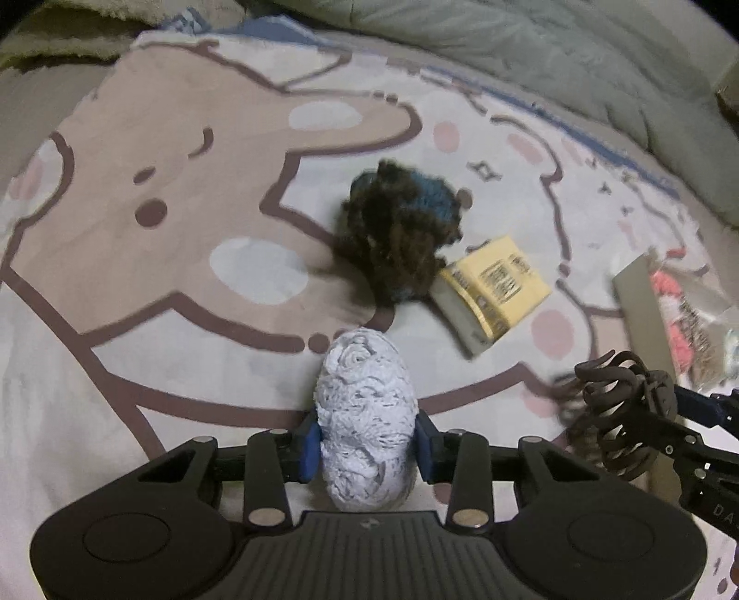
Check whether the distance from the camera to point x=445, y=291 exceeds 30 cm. no
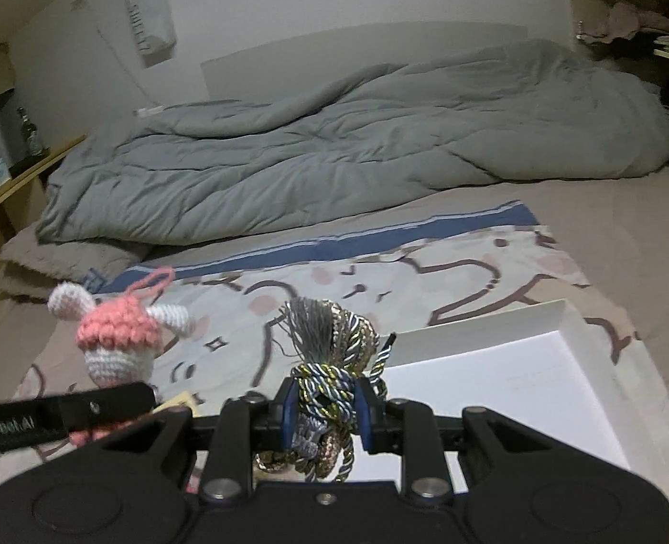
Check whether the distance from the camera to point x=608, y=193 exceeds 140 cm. no
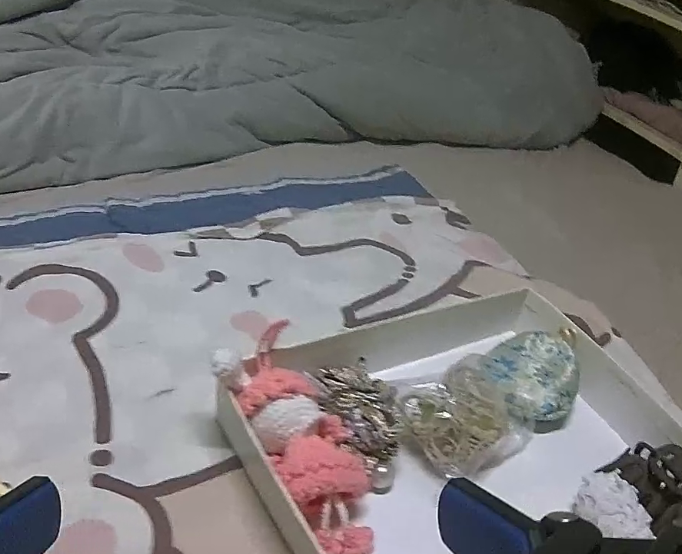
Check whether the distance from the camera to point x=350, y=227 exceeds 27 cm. yes
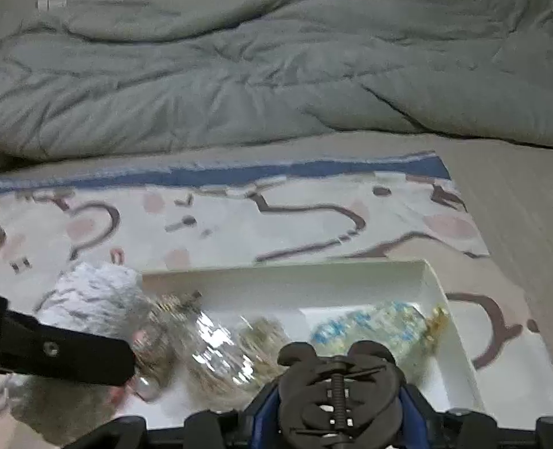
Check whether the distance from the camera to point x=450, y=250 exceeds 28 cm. yes
